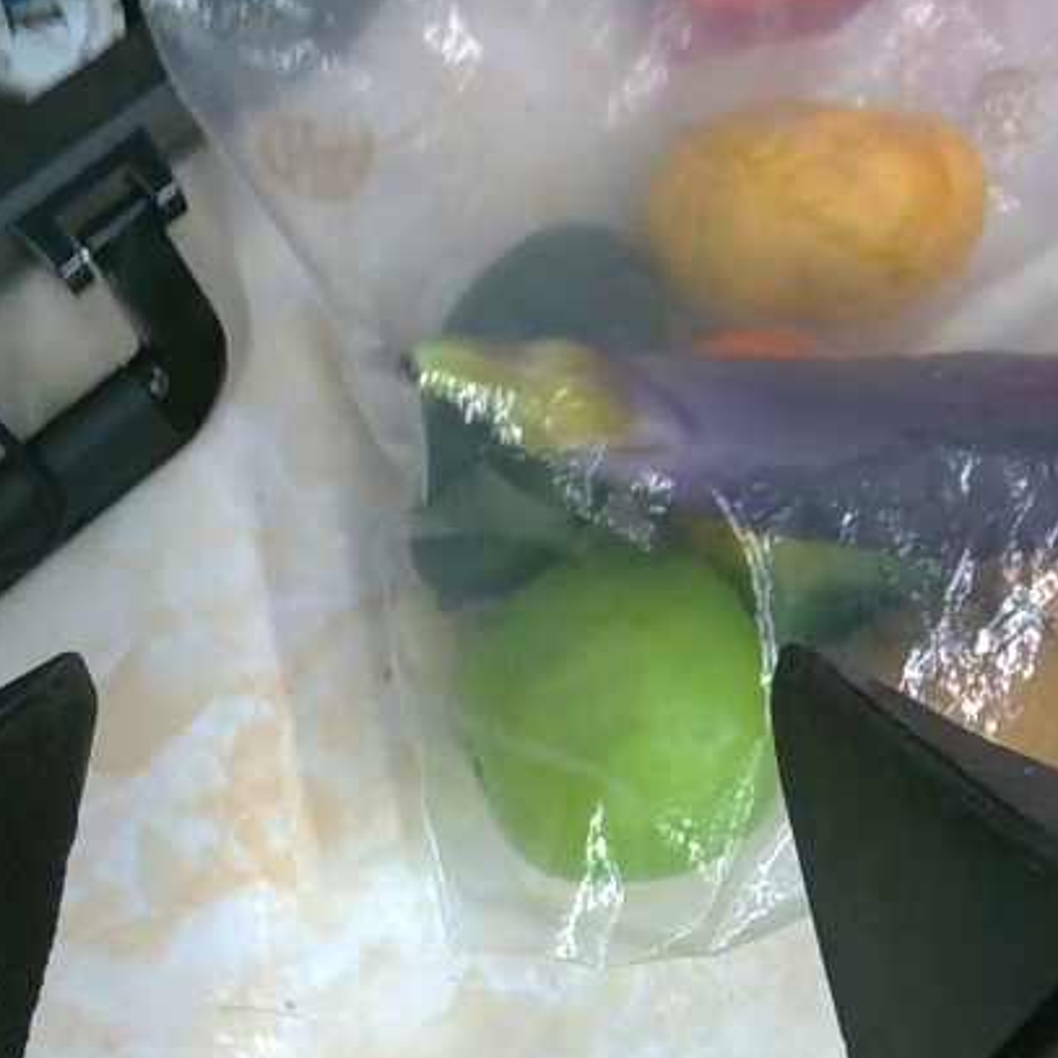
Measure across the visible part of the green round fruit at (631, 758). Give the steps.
Real size ≈ 7.3 cm
Edges: (568, 559), (669, 879)
Size in the image = √((669 - 568)² + (879 - 559)²) = 336 px
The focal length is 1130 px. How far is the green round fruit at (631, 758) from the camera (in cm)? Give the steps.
Distance from the camera = focal length × real size / size in the image = 1130 × 7.3 / 336 = 24.6 cm
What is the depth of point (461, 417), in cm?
22.1
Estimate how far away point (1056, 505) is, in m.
0.239
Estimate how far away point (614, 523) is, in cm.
23.1
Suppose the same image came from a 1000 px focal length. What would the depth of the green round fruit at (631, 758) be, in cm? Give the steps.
Distance from the camera = focal length × real size / size in the image = 1000 × 7.3 / 336 = 21.7 cm
